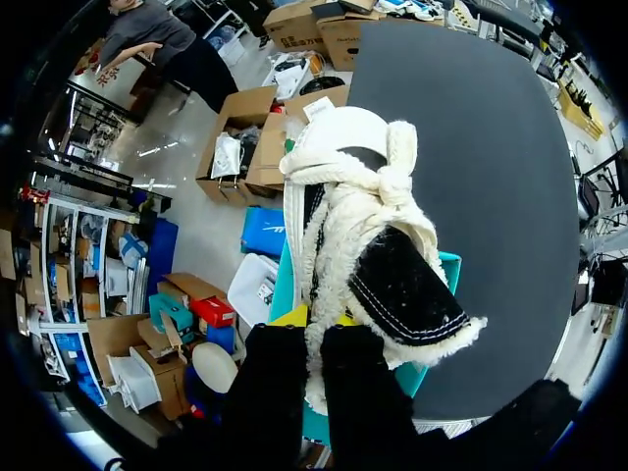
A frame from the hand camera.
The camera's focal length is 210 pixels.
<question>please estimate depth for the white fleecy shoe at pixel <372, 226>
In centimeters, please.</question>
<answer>~9.3 centimeters</answer>
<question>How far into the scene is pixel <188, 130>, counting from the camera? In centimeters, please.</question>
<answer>~191.7 centimeters</answer>
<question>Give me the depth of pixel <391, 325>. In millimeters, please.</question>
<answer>~76 millimeters</answer>
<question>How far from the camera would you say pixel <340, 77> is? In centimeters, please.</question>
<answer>~127.3 centimeters</answer>
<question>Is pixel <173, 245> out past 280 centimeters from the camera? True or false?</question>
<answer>false</answer>
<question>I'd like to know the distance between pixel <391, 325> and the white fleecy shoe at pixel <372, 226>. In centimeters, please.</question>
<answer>~4.5 centimeters</answer>
